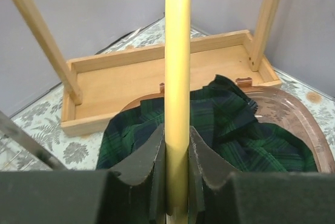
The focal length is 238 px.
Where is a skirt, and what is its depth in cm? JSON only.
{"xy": [232, 129], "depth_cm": 39.7}
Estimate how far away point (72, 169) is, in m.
0.546
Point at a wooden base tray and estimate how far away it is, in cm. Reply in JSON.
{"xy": [136, 75], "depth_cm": 71.2}
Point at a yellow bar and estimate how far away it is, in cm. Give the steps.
Position in the image: (177, 45)
Opposite edges: (164, 99), (189, 99)
Size in pixels = 189 − 164 = 25 px
Real size ≈ 1.1 cm
Distance = focal length × real size / size in pixels = 238 × 1.1 / 25 = 10.5 cm
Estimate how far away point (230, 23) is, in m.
0.791
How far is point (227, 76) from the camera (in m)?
0.704
